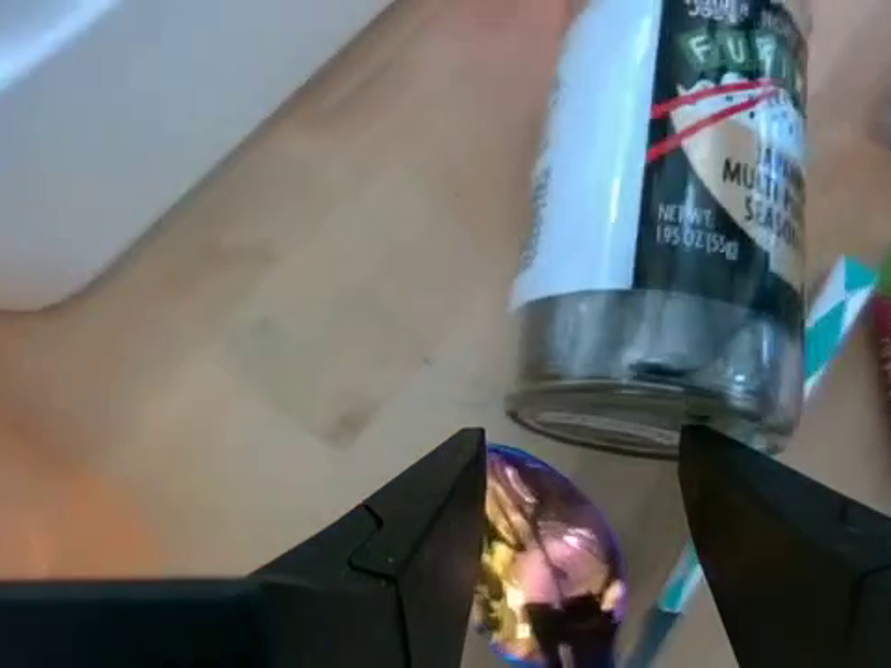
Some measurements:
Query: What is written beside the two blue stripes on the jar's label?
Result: The stripes are red, not blue.
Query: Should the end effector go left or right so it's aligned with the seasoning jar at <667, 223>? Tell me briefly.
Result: Right, no doubt.
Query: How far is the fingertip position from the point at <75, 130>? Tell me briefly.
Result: 11.5 cm.
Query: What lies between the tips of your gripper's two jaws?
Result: A shiny, iridescent, rounded metallic object lies between the jaw tips.
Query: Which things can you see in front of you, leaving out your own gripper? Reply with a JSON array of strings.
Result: ["labelled jar", "shiny iridescent object", "white smooth-edged object", "teal and white patterned thin object"]
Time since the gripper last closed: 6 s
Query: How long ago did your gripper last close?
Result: My gripper last closed 6 seconds ago.
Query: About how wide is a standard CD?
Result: About 12 centimetres
